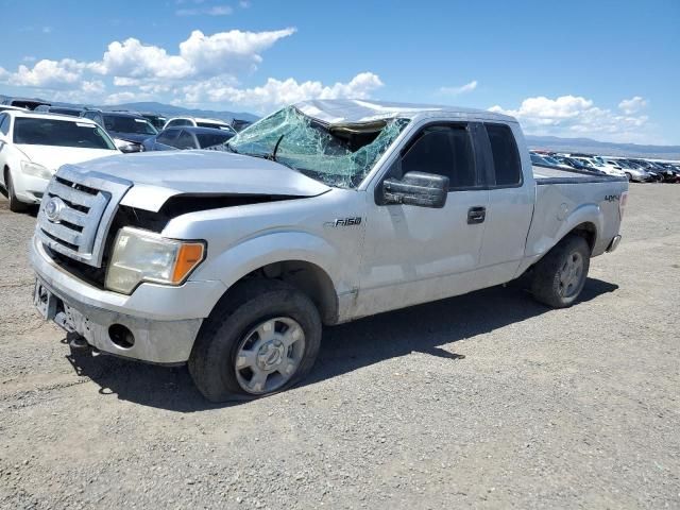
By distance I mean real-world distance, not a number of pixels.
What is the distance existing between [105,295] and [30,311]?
201 cm

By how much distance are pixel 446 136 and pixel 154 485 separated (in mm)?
3110

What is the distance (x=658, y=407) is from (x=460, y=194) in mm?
2015

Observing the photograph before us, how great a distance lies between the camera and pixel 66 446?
2.81 meters

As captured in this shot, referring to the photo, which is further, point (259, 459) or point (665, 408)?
point (665, 408)

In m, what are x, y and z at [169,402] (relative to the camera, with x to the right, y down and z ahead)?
(-1.01, 0.88, 3.32)

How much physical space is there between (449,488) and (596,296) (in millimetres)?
4507

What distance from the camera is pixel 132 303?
114 inches

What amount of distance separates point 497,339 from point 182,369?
2.67 metres

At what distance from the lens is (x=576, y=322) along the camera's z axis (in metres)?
5.49

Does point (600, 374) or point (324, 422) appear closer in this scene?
point (324, 422)

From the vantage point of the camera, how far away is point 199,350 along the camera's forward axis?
3113mm

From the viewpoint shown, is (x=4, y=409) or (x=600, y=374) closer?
(x=4, y=409)

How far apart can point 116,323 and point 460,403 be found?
2162mm

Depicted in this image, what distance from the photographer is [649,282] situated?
742cm

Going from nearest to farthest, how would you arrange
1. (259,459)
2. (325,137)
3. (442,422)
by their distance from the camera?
(259,459)
(442,422)
(325,137)

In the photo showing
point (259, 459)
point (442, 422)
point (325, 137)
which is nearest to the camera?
point (259, 459)

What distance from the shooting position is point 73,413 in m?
3.11

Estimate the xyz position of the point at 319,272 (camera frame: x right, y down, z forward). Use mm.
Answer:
(-132, 112, 3564)

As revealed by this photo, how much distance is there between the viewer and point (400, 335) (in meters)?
4.71

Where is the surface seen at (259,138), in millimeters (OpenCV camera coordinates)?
(-643, -932, 4469)

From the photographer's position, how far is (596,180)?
5.83 metres

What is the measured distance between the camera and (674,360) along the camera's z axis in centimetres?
471
